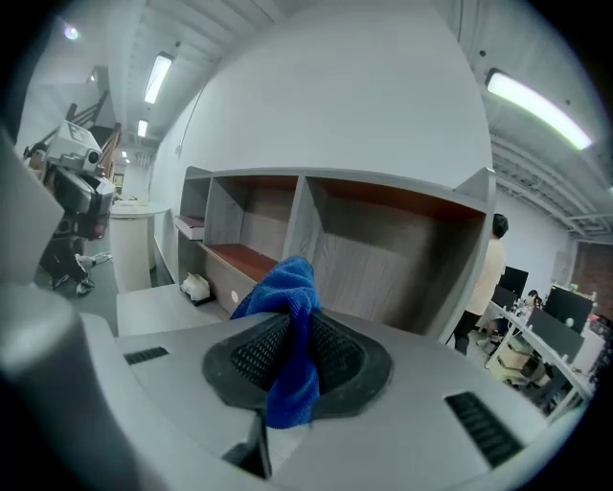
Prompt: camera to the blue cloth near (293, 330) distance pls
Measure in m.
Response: 0.098 m

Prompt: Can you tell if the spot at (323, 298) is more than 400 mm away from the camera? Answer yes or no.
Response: no

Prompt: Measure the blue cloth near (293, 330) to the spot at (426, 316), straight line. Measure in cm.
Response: 24.4 cm

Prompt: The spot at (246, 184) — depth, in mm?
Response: 407 mm

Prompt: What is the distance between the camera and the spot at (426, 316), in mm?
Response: 188 mm

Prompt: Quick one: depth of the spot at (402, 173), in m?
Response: 0.245 m

